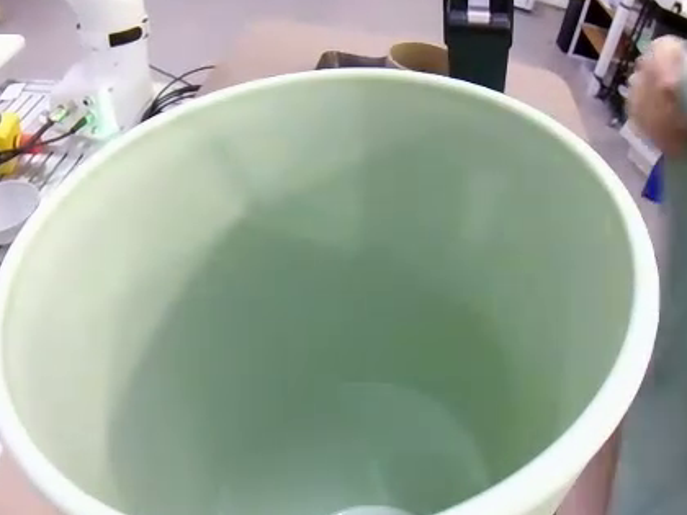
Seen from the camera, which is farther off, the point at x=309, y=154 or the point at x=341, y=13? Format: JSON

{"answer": "point at x=341, y=13"}

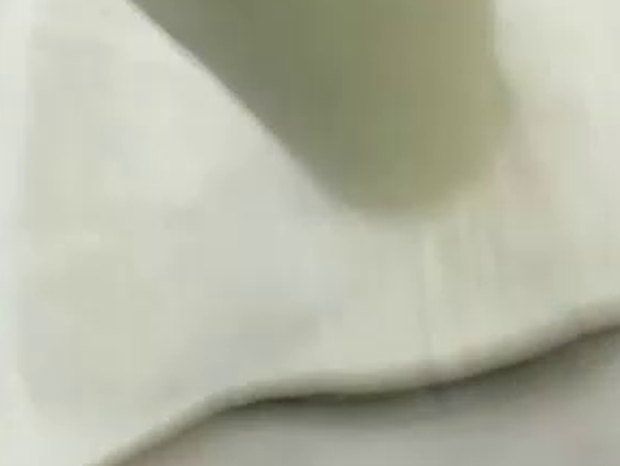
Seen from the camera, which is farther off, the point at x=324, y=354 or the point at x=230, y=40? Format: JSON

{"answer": "point at x=324, y=354"}

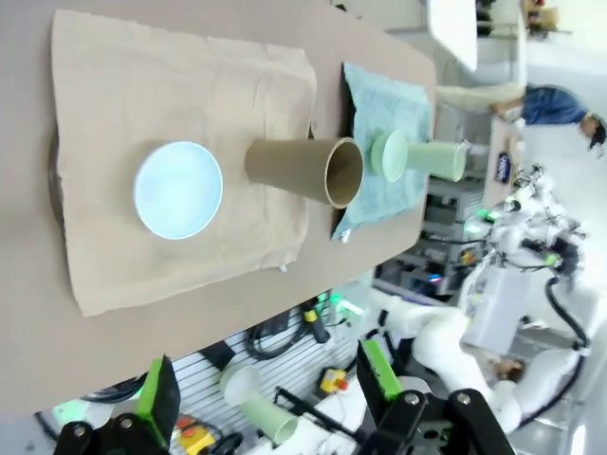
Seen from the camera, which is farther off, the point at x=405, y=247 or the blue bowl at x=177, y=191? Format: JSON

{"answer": "point at x=405, y=247"}

